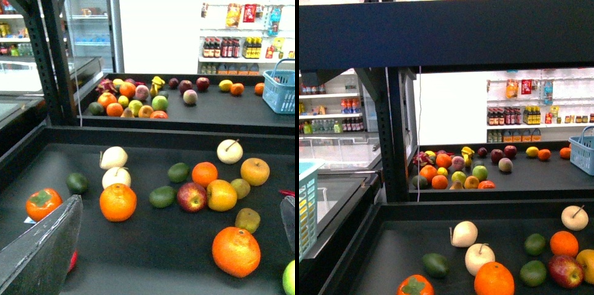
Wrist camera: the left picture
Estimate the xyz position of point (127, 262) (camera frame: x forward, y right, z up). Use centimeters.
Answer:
(53.7, -4.4, -25.3)

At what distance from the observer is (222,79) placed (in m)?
1.647

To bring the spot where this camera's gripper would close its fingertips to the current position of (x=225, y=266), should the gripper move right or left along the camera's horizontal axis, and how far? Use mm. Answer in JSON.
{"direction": "right", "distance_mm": 142}

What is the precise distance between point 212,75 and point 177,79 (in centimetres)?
24.2

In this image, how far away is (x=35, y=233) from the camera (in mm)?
77

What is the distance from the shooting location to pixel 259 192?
2.327 ft

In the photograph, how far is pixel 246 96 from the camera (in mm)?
1438

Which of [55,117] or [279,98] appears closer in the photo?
[55,117]

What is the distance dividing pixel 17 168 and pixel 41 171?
72 mm

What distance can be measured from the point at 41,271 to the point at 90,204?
0.646 m

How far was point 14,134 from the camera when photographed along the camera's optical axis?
0.855 meters

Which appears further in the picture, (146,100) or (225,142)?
(146,100)

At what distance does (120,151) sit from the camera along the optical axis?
81.8 cm

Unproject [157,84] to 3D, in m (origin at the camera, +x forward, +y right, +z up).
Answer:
(1.585, 0.063, 0.407)

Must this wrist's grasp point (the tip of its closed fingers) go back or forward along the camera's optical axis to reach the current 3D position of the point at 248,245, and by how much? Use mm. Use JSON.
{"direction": "forward", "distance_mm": 361}

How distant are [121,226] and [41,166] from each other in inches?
16.38

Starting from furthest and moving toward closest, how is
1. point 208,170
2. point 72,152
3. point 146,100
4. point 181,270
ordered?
point 146,100
point 72,152
point 208,170
point 181,270

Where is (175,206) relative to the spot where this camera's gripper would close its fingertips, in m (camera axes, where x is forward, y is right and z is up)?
(0.570, 0.064, -0.138)

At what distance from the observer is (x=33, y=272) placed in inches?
2.76

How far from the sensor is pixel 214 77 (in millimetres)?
1656

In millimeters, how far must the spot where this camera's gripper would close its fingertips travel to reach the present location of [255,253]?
449

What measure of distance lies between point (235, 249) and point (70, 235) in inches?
17.85

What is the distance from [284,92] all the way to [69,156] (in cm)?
103.2

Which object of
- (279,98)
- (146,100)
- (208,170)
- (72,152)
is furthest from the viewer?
(146,100)

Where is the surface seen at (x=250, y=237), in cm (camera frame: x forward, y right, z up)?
(47.2, 20.3, -17.8)

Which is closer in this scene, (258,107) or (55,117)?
(55,117)

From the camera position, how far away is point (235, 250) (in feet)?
1.516
